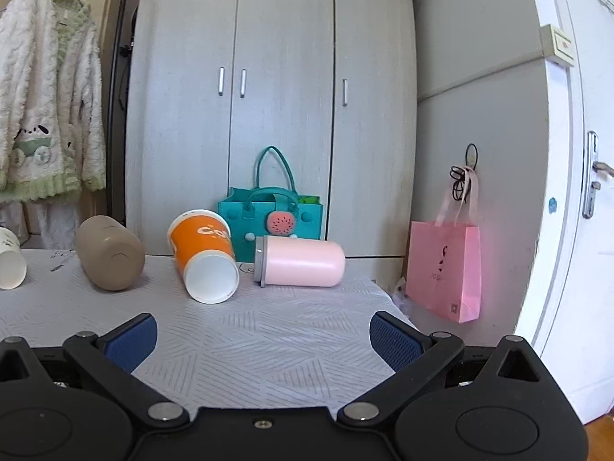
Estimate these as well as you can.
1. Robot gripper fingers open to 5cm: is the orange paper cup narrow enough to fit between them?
No.
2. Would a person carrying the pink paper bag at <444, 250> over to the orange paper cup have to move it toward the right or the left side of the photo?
Left.
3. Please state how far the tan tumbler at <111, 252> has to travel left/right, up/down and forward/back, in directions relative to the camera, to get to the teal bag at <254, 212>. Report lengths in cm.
14.9cm to the right, 9.0cm up, 57.8cm forward.
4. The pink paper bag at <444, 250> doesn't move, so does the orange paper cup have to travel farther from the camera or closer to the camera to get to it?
Farther.
